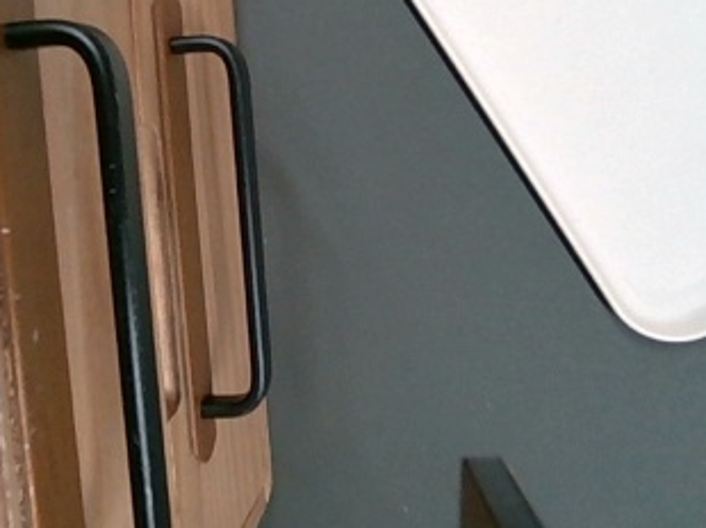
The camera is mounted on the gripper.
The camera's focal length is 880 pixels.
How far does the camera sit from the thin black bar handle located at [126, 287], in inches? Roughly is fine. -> 9 inches
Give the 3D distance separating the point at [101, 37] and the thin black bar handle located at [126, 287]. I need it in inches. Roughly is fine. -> 3 inches
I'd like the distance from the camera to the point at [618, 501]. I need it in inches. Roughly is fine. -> 20 inches
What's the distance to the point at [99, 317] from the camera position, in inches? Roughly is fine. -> 11 inches
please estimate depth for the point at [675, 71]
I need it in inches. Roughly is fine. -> 18 inches
